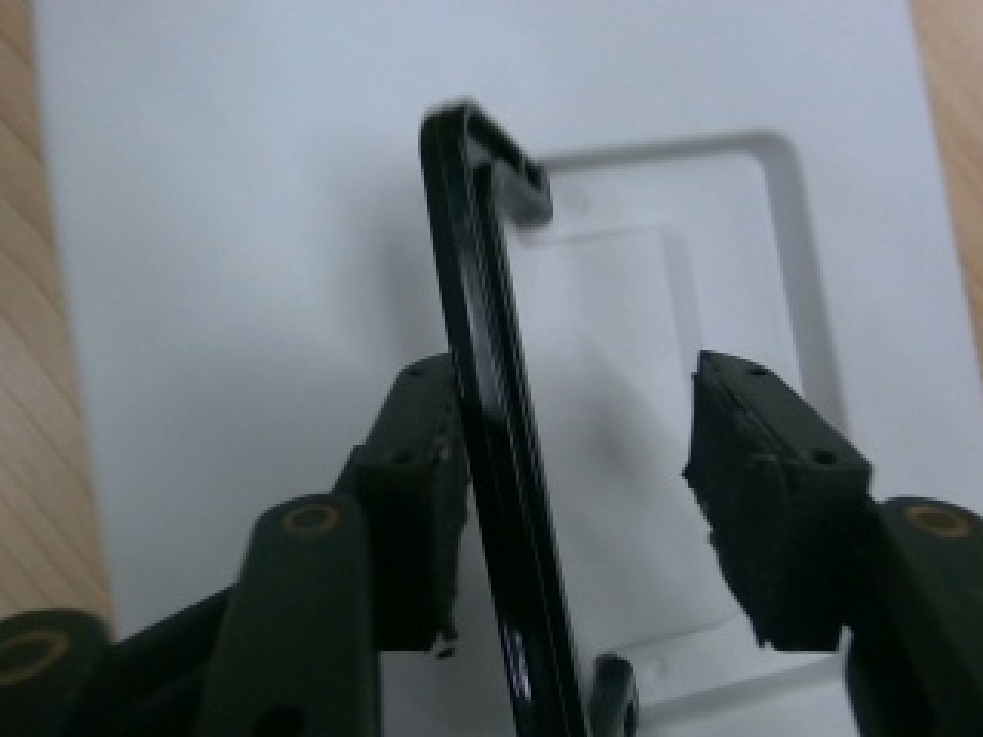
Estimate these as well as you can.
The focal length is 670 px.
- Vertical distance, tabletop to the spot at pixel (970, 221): 0 centimetres
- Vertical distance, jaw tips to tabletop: 4 centimetres
